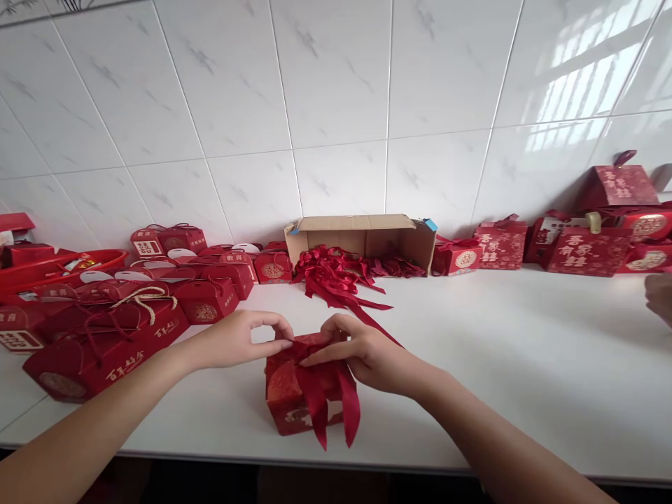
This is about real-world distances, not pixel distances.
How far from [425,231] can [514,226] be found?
24.3 centimetres

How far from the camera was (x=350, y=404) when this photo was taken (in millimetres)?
204

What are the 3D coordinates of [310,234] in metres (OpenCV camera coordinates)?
(-0.088, -0.076, 0.725)

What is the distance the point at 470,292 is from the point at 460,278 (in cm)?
8.6

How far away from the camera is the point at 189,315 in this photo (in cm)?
42.2

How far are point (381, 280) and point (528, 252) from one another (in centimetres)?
44.2

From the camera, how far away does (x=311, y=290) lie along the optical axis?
0.556 metres

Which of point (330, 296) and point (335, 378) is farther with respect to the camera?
point (330, 296)

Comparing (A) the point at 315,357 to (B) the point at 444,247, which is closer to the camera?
(A) the point at 315,357

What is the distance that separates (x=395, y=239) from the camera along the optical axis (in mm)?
715

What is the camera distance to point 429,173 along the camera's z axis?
650mm

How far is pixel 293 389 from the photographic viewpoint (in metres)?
0.217

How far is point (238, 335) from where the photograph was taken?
22.1 cm

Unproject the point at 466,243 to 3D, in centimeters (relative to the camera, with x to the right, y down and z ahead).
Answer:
(33.3, -2.8, 61.9)

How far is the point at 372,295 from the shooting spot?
539mm

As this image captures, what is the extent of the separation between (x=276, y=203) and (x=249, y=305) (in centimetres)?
100.7

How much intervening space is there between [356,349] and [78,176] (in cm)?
101.5

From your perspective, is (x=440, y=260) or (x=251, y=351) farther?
(x=440, y=260)

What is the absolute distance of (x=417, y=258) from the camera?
0.650 m

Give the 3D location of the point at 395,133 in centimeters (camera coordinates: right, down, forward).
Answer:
(14.7, -40.3, 58.8)

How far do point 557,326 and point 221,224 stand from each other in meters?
0.851

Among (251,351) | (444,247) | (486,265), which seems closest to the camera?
(251,351)

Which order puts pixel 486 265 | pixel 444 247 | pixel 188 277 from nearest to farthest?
1. pixel 188 277
2. pixel 444 247
3. pixel 486 265
